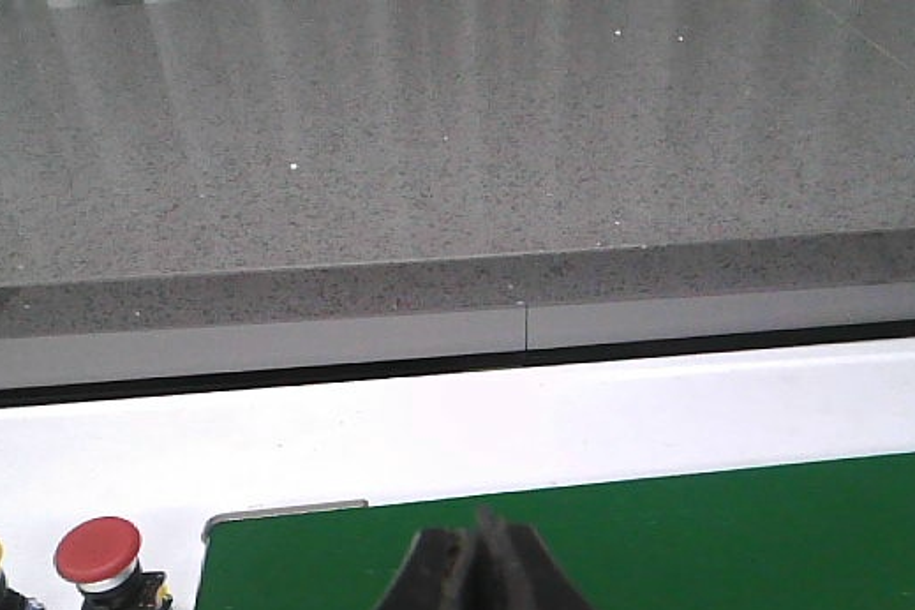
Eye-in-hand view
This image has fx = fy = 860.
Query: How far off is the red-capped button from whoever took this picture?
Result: 40.7 cm
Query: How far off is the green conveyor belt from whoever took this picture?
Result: 37.2 cm
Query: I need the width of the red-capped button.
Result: 3.8 cm
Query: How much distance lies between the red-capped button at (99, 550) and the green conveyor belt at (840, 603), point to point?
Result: 33.4 cm
